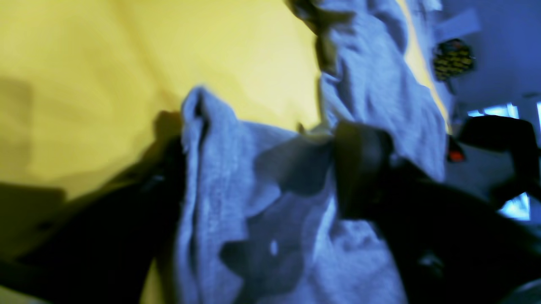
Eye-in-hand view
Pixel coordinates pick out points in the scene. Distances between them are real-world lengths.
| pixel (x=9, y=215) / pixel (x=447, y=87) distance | 112 cm. |
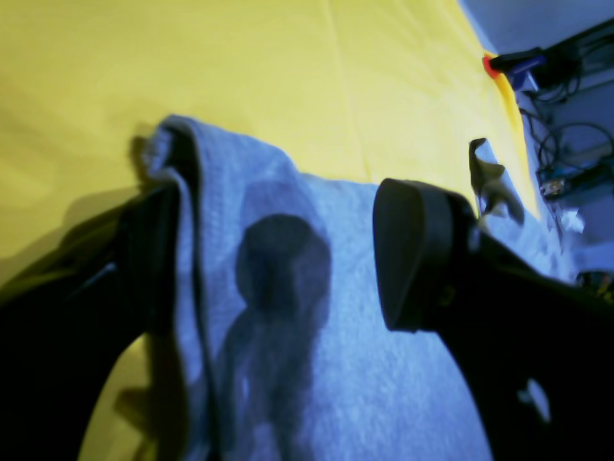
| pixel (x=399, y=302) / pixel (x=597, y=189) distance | 115 cm. |
